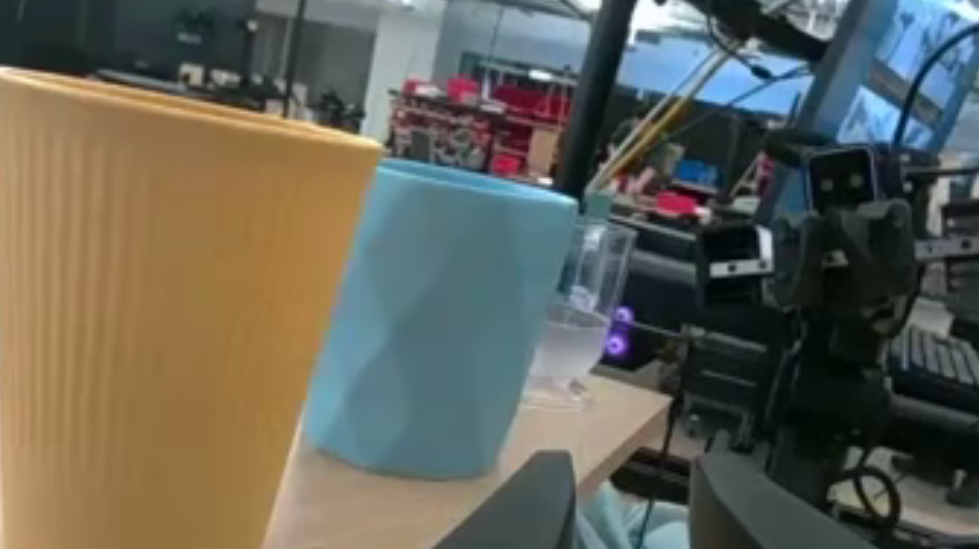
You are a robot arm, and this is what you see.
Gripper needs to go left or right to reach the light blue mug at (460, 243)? left
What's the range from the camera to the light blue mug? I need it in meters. 0.285
